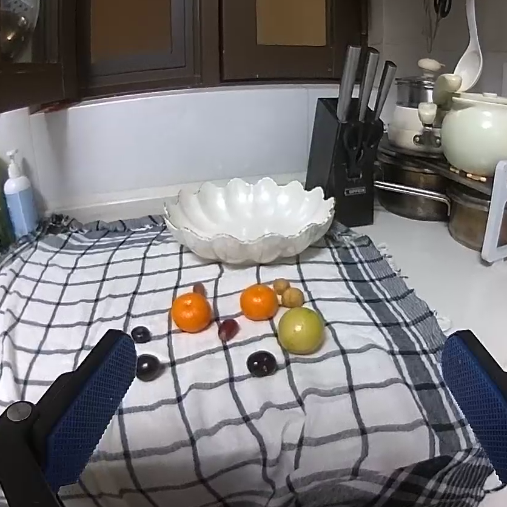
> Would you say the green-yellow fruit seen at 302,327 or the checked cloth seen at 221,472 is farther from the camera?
The green-yellow fruit
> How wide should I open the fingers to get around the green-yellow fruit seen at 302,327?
4.7 cm
